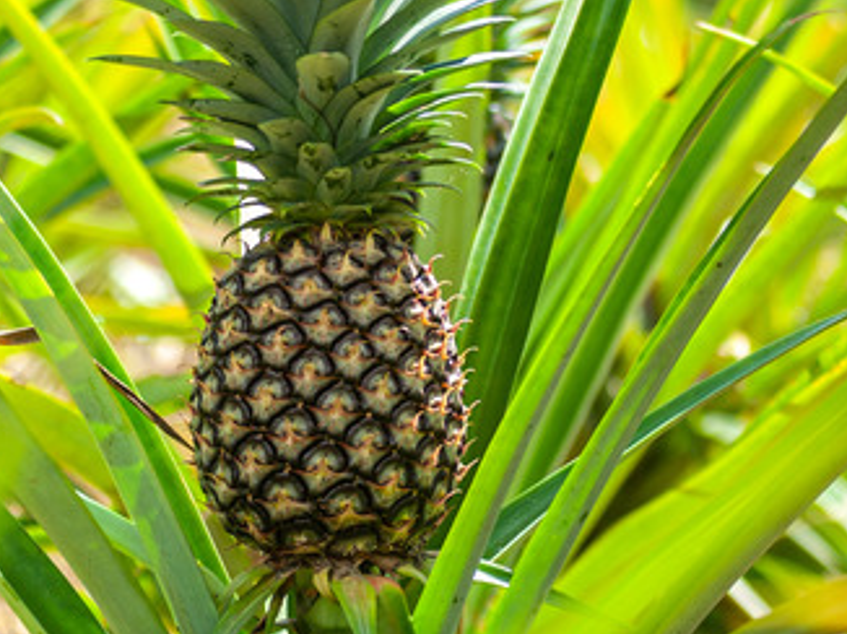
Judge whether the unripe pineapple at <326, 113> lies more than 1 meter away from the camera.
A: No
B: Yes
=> A: No
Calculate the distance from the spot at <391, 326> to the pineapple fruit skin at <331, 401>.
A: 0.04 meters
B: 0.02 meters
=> A: 0.04 meters
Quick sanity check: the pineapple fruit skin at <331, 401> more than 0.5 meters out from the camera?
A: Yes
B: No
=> A: Yes
